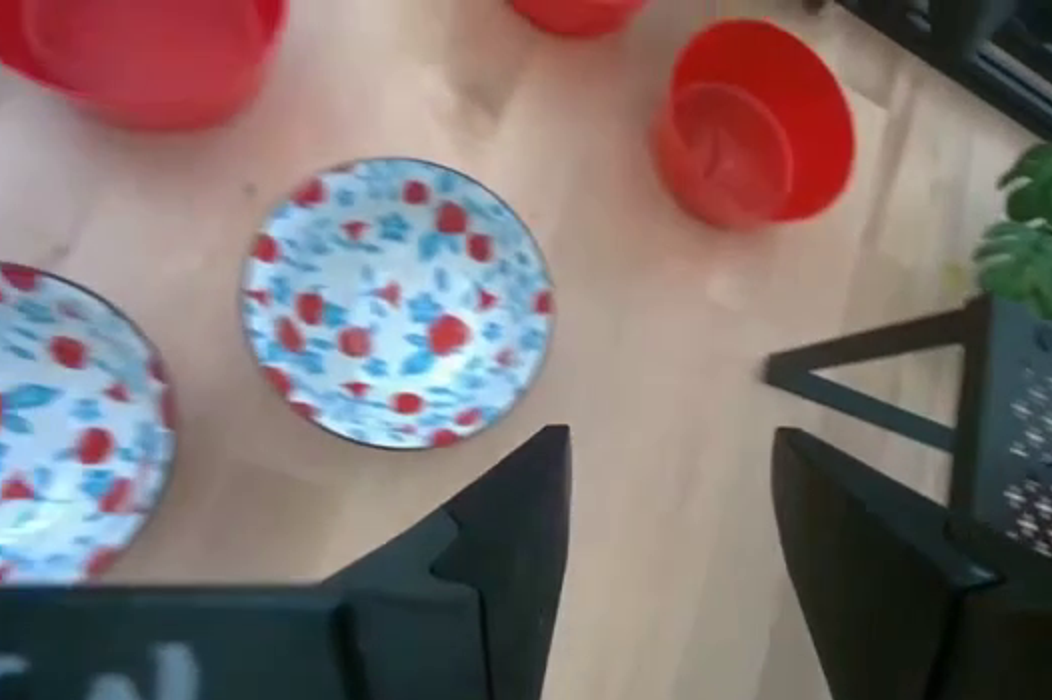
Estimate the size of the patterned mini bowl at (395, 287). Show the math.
True size: about 12.1 cm
Edge pixels: (289, 196), (504, 411)
Size in the image = sqrt((504 - 289)^2 + (411 - 196)^2) = 304 px
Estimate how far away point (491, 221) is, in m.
0.29
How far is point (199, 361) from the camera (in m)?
0.28
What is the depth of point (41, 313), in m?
0.23
